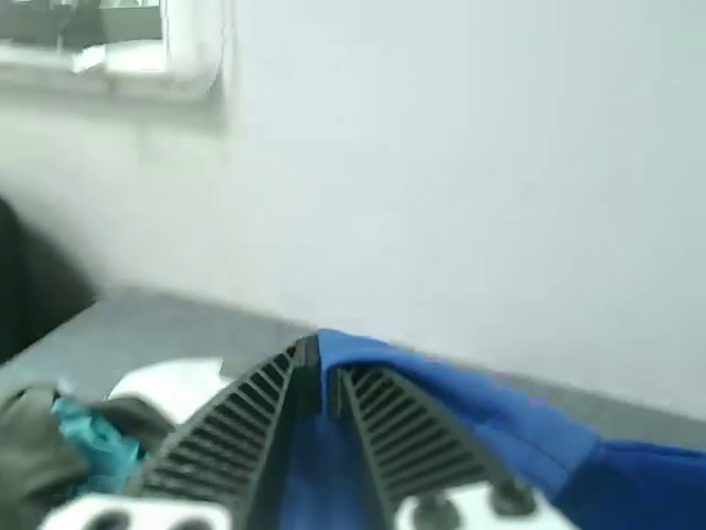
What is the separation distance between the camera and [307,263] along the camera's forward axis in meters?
0.570

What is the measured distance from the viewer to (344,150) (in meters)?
0.502

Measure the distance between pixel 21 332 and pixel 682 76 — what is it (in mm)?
771

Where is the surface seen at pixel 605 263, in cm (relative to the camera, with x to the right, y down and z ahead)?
(23.5, -0.2, 46.3)

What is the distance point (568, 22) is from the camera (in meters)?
0.396

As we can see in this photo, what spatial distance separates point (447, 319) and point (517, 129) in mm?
207

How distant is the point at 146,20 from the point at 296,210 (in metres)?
0.250

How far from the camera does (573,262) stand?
0.472 meters

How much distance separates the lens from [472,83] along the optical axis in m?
0.438

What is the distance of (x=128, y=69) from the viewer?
529 millimetres

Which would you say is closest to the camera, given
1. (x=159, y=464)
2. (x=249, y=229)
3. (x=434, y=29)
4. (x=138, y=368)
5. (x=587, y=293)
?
(x=159, y=464)

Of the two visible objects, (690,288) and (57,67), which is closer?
(690,288)

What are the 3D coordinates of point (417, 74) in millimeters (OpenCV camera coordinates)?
(60, -173, 451)

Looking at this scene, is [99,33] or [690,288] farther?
[99,33]

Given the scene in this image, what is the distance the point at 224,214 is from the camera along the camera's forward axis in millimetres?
582

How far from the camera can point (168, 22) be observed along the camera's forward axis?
0.492 meters

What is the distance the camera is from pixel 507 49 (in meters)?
0.418

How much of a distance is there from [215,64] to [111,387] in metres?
0.339

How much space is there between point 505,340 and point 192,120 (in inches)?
16.19

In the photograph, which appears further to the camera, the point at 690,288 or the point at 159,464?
the point at 690,288

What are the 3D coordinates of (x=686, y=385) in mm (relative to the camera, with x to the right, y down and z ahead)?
(324, 116, 481)

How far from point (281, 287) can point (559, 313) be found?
1.009 feet

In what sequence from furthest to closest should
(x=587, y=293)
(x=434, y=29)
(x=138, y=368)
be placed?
(x=138, y=368)
(x=587, y=293)
(x=434, y=29)
